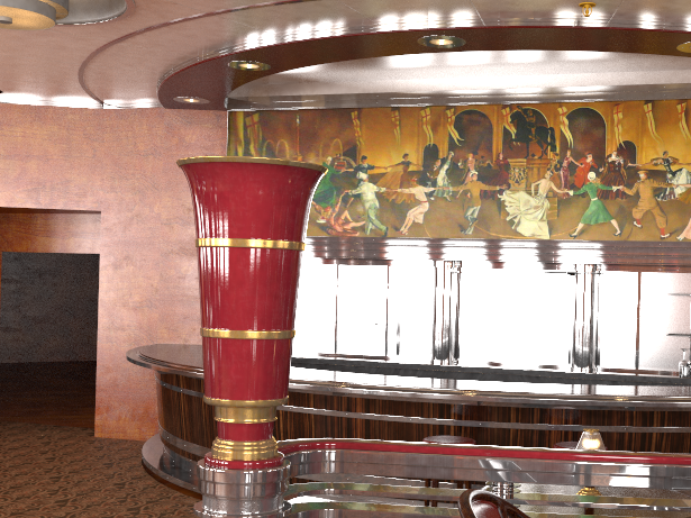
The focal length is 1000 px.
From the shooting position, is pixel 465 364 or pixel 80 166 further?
pixel 80 166

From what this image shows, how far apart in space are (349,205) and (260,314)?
7.84 m

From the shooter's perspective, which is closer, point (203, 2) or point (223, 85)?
point (203, 2)

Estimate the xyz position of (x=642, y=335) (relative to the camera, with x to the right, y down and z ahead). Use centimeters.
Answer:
(284, 73, 933)

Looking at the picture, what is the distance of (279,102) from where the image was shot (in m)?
10.6

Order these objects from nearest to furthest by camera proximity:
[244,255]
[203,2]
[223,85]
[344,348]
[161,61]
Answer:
[244,255] → [203,2] → [161,61] → [223,85] → [344,348]

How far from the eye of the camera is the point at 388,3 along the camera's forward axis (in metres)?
6.70

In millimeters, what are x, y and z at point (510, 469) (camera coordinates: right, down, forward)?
(460, 587, 2736)

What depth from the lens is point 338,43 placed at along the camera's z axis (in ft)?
24.9

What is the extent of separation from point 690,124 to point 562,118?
1204 mm

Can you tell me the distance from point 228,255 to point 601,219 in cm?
735

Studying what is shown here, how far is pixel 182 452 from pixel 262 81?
13.2ft

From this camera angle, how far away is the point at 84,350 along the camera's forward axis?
71.8 feet

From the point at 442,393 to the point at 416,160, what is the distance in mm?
3986

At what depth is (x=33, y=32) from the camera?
8.02 m

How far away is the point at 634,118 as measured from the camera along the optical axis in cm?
924

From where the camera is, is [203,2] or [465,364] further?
[465,364]

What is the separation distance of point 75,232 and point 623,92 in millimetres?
6356

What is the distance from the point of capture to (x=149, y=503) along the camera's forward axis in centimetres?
776

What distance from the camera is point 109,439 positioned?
10852 millimetres

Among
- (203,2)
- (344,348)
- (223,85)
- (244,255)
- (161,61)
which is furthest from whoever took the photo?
(344,348)

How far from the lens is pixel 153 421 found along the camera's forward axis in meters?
10.8

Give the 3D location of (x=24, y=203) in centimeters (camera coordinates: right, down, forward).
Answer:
(-342, -58, 1105)
